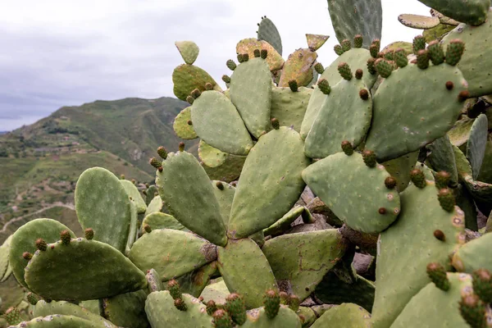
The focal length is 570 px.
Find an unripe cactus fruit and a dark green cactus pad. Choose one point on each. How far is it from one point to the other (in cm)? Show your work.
Unripe cactus fruit: at (271, 303), depth: about 117.2 cm
Dark green cactus pad: at (82, 271), depth: about 145.1 cm
Difference in the image plane: about 46.9 cm
Depth difference = 145.1 - 117.2 = 27.9 cm
Distance = sqrt(difference in the image plane^2 + depth difference^2) = sqrt(46.9^2 + 27.9^2) = 54.6 cm
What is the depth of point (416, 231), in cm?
120.5
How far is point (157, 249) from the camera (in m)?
1.673
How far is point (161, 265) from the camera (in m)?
1.649
